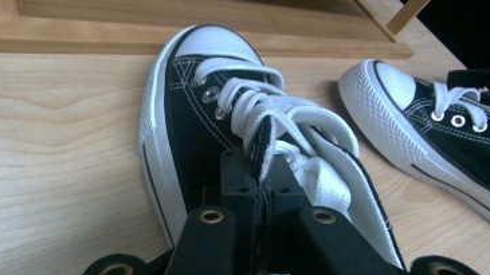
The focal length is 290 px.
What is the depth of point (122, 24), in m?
0.203
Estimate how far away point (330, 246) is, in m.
0.062
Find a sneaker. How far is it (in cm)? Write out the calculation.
Position in the image: (435, 130)
Edge pixels: (412, 174), (464, 88)
Apparent size = sqrt((464 - 412)^2 + (174 - 88)^2) = 100 px
True size ≈ 8.0 cm
Distance = focal length * true size / apparent size = 290 * 8.0 / 100 = 23.2 cm
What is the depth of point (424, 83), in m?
0.243
